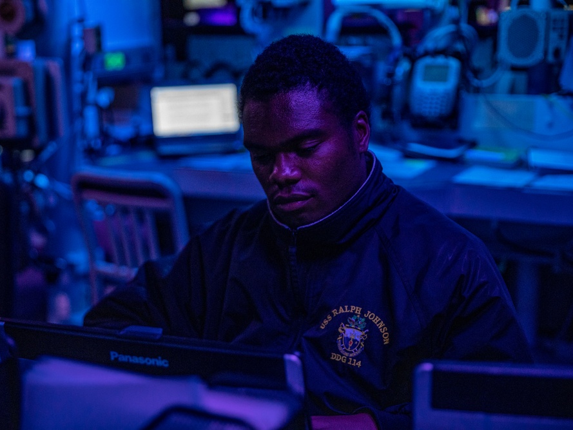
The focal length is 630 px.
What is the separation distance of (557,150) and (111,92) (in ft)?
7.33

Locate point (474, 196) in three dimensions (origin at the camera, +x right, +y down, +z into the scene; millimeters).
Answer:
(670, -64, 2267)

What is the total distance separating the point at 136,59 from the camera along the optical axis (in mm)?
3171

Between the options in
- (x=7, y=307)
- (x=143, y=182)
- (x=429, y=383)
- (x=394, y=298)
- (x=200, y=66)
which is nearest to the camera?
(x=429, y=383)

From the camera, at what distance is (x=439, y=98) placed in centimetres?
271

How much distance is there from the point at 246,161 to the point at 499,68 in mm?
1183

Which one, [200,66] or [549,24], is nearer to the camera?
[549,24]

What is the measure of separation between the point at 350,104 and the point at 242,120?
7.2 inches

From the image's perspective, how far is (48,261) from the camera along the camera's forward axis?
3.06m

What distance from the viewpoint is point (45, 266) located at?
3.02 metres

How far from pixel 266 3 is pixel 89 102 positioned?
3.17 feet

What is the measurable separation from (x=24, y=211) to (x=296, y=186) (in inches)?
90.4

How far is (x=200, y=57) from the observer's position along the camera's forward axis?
343 centimetres

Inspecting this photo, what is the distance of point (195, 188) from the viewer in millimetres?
2621

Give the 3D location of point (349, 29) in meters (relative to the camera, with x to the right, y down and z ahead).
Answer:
(0.30, -0.89, 3.03)

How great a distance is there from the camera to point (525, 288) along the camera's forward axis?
2615 mm

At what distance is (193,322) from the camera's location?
120 cm

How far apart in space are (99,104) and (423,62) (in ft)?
5.06

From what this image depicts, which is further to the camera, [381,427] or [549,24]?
[549,24]

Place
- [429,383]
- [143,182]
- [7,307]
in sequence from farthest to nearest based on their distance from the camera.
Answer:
1. [143,182]
2. [7,307]
3. [429,383]

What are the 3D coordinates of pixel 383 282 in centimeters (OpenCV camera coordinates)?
(16, 11, 102)

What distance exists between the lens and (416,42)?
2.92 meters

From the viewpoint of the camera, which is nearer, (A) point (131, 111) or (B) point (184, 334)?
(B) point (184, 334)
